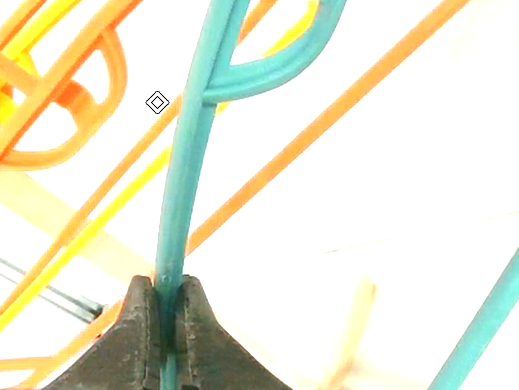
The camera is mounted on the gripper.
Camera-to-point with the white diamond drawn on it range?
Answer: 19.8 inches.
